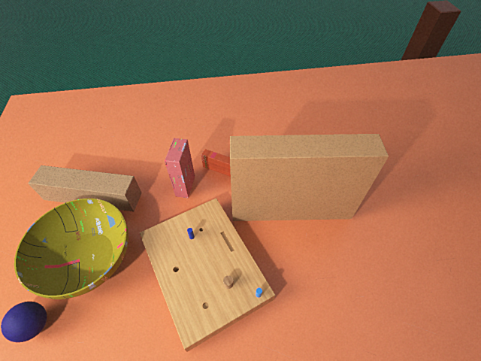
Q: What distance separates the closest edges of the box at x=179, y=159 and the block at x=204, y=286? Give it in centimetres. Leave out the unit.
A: 3.4
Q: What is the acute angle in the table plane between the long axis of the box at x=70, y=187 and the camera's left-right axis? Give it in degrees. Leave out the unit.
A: 8
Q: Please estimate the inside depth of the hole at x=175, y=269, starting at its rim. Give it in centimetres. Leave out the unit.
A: 1.0
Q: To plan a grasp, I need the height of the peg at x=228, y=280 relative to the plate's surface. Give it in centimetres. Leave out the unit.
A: 1.3
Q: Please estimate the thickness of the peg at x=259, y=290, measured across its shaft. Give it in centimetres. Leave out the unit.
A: 0.7
